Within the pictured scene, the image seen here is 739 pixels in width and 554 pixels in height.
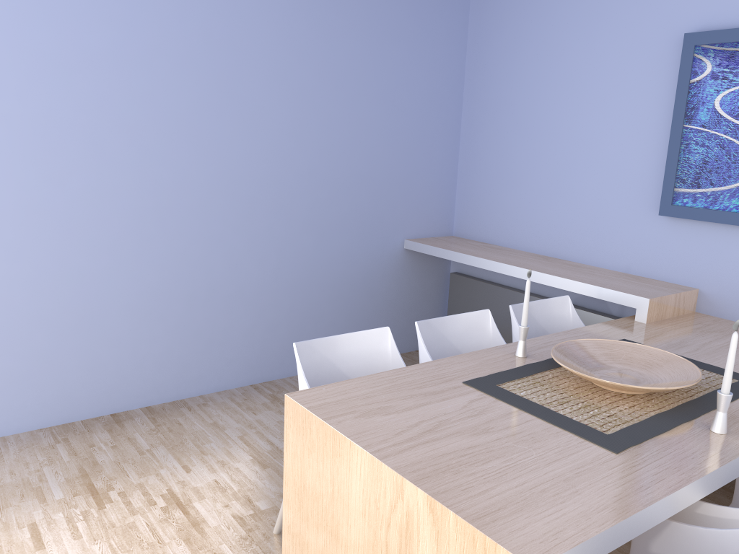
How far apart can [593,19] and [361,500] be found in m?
3.08

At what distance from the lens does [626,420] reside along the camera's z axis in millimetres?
1952

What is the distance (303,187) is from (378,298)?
98 centimetres

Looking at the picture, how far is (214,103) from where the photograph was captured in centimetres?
345

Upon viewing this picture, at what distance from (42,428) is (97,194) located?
1226 mm

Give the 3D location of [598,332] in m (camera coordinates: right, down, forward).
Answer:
(1.02, 0.25, 2.86)

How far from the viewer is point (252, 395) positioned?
3785mm

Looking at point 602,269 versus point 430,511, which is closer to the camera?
point 430,511

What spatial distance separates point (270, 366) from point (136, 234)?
119 centimetres

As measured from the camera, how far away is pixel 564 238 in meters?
3.92

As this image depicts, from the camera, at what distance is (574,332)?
9.36ft

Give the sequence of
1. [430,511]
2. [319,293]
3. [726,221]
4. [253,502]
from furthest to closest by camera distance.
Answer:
[319,293], [726,221], [253,502], [430,511]

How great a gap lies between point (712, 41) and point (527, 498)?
8.50 feet

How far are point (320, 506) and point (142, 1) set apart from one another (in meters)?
2.57

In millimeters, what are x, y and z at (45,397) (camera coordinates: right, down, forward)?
(-1640, 613, 3244)

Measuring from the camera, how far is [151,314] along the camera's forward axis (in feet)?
11.4

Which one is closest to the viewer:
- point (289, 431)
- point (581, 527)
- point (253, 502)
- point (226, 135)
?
point (581, 527)

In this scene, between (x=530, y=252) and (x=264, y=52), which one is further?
(x=530, y=252)

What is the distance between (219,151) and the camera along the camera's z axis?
3.52 meters

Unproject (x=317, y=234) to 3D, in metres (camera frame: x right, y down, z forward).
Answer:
(-0.32, -0.27, 4.01)

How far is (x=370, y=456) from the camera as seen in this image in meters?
1.68

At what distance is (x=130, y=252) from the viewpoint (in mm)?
3347

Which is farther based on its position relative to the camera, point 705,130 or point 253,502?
point 705,130
